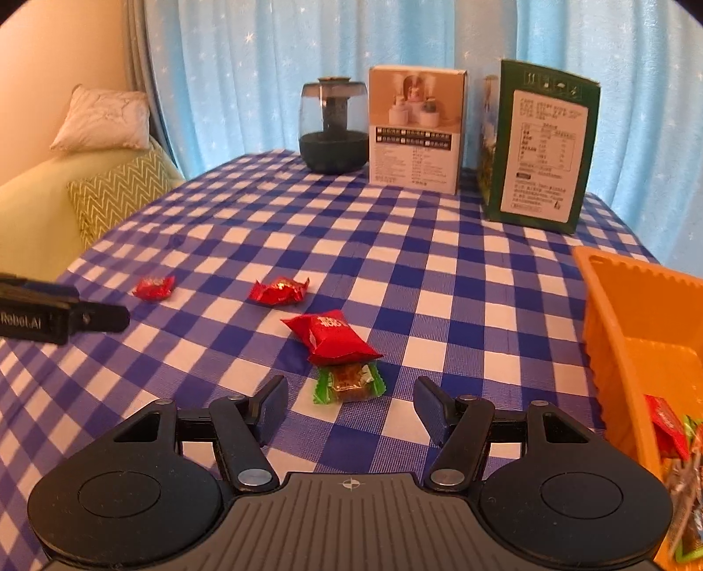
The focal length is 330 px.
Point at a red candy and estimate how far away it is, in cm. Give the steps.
Location: (284, 290)
Edge pixels: (250, 291), (306, 291)
Apparent span = 306 - 250 = 56 px
Physical span ≈ 4.6 cm
Distance = focal length × physical span / apparent span = 330 × 4.6 / 56 = 27.1 cm
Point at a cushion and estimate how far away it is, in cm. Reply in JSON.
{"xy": [103, 117], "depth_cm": 86.0}
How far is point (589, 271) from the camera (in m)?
0.18
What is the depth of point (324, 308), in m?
0.26
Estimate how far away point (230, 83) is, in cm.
87.3
